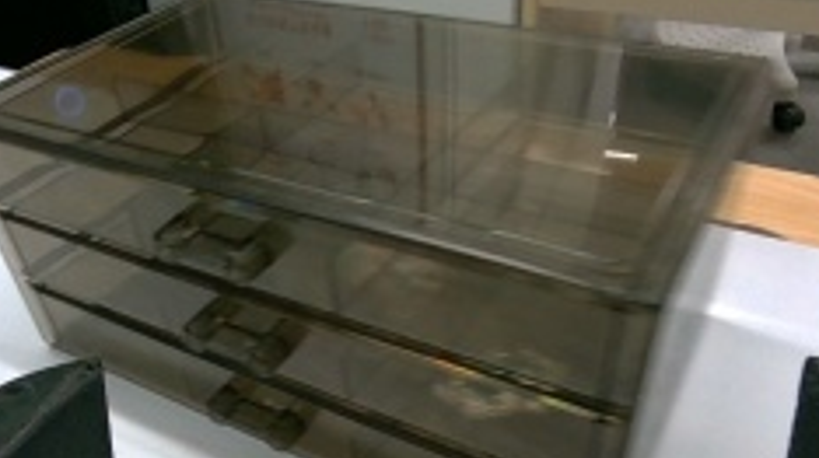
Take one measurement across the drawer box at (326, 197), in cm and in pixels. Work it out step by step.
Real size ≈ 16.0 cm
Edges: (238, 427), (397, 16)
Size in the image = √((397 - 238)² + (427 - 16)²) = 441 px
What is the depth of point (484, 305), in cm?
17.1
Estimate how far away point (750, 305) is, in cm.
29.9
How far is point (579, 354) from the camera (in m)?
0.165
